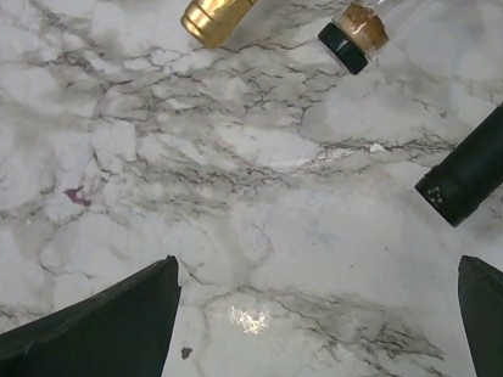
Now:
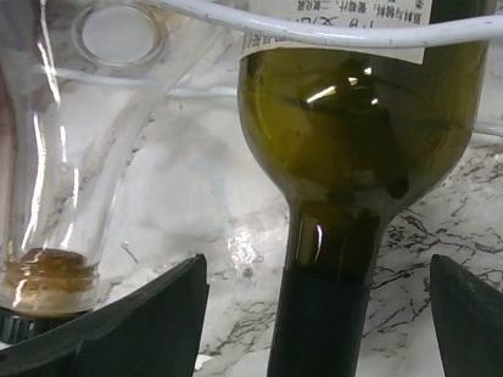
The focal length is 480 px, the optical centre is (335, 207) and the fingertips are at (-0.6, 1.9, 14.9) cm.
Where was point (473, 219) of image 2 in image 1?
out of view
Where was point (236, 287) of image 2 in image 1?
[429, 118]
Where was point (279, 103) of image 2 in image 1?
out of view
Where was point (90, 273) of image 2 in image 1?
[385, 41]
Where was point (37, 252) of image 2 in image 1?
[371, 12]
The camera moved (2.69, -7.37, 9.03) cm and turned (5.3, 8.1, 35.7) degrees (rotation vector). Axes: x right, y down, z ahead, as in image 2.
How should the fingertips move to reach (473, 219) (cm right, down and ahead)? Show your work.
In image 1: out of view, so can't triangulate
Depth by eye: about 18.9 cm
Right of the camera = (x - centre x) * depth / focal length = (473 - 335) * 18.9 / 480 = 5.4 cm
Down from the camera = (y - centre y) * depth / focal length = (219 - 207) * 18.9 / 480 = 0.5 cm
Offset = (right, down, depth) - fingertips = (5.4, 0.5, 18.9) - (-0.6, 1.9, 14.9) = (6.0, -1.4, 4.0) cm
Is that point where the fingertips would close? no
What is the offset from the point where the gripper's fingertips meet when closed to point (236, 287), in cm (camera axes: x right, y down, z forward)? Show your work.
In image 1: (429, 118)
Lens distortion: small
Corrected for the turn = (429, 118) rotated by (-5.3, -8.1, -35.7) degrees = (309, 144)
Shift in y = 144 - 287 = -143 px
Pixels from centre = 144 - 207 = -63 px
Depth = (focal length * move down - pixels from centre * move ahead) / shift = (480 * (-7.37) - (-63) * 9.03) / (-143) = (-3537.6 - (-568.89)) / (-143) = -2968.71 / (-143) = 20.8 cm
Right of the camera = (x - centre x) * depth / focal length = (236 - 335) * 20.8 / 480 = -4.3 cm
Down from the camera = (y - centre y) * depth / focal length = (287 - 207) * 20.8 / 480 = 3.5 cm
Offset = (right, down, depth) - fingertips = (-4.3, 3.5, 20.8) - (-0.6, 1.9, 14.9) = (-3.7, 1.6, 5.9) cm
Is that point where the fingertips would close? no
